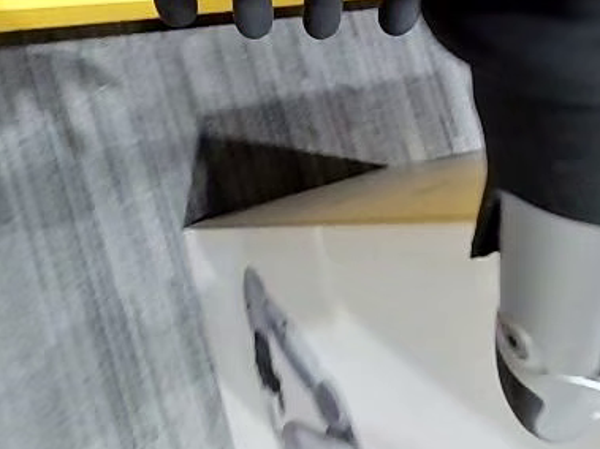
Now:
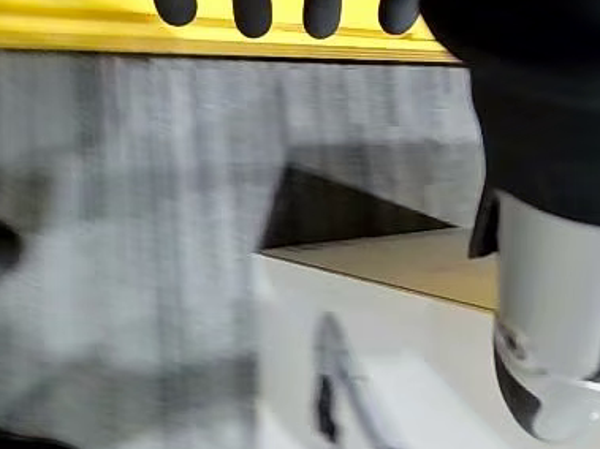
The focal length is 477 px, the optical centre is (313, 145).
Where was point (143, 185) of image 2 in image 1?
[45, 182]
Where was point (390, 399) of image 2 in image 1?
[319, 337]
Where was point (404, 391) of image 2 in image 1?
[329, 325]
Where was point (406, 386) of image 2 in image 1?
[329, 320]
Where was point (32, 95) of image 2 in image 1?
out of view
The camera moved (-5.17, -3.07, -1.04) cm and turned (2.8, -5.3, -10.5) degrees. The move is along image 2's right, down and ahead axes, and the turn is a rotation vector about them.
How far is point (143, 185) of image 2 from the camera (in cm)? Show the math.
In image 1: (45, 182)
Lens distortion: small
With the camera's turn undone = (45, 182) rotated by (-2.8, 5.3, 10.5) degrees = (95, 160)
Disparity in x = 95 - 143 = -48 px
Pixels from centre = 95 - 313 = -218 px
Depth = (focal length * move right - pixels from centre * move ahead) / disparity = (477 * (-5.17) - (-218) * (-1.04)) / (-48) = (-2466.09 - 226.72) / (-48) = -2692.81 / (-48) = 56.1 cm
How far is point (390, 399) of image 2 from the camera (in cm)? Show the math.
In image 1: (319, 337)
Lens distortion: small
With the camera's turn undone = (319, 337) rotated by (-2.8, 5.3, 10.5) degrees = (325, 367)
Disparity in x = 325 - 390 = -65 px
Pixels from centre = 325 - 313 = 12 px
Depth = (focal length * move right - pixels from centre * move ahead) / disparity = (477 * (-5.17) - 12 * (-1.04)) / (-65) = (-2466.09 - (-12.48)) / (-65) = -2453.61 / (-65) = 37.7 cm
